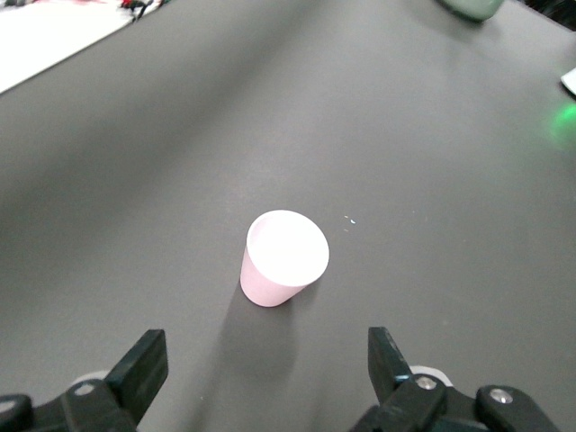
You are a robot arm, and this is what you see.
TCP correction for the cup at column 286, row 254 (inches; count right and up as positive):
(0.2, 0.4)
the cup at column 286, row 254 forward distance from tips along the approach axis (inches):
7.4
